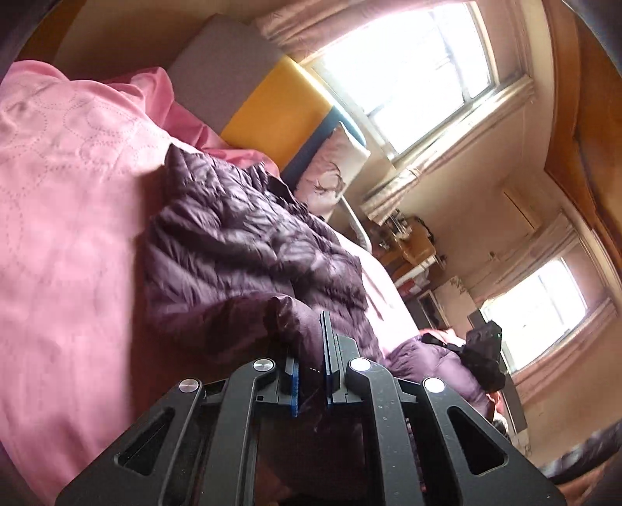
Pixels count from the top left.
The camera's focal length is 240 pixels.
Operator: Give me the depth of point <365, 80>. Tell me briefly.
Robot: Point <365, 80> sits about 1250 millimetres away.
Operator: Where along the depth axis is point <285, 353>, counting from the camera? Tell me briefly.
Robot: Roughly 88 millimetres from the viewpoint.
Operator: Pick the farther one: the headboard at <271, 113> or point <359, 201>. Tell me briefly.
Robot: Point <359, 201> lies farther out.
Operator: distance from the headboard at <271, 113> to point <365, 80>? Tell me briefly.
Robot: Around 829 millimetres, point to point.
